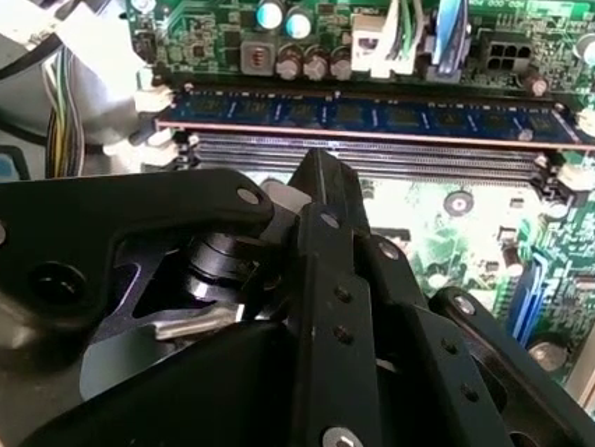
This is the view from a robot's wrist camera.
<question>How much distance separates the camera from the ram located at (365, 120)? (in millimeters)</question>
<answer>174</answer>
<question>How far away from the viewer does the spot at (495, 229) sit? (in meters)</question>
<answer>0.228</answer>
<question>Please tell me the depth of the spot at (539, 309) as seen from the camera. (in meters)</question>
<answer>0.238</answer>
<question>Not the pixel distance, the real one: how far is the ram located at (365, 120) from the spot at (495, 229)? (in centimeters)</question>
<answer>8.8</answer>
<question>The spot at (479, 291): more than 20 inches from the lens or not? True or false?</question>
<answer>false</answer>
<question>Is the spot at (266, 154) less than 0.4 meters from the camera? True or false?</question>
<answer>true</answer>
